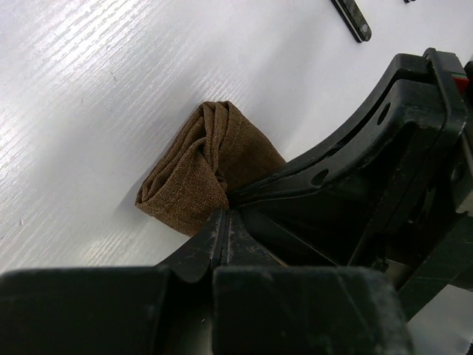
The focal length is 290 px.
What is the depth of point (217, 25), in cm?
17.9
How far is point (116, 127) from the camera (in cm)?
15.8
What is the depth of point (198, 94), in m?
0.180
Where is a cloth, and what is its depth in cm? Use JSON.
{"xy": [219, 151], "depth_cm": 17.2}
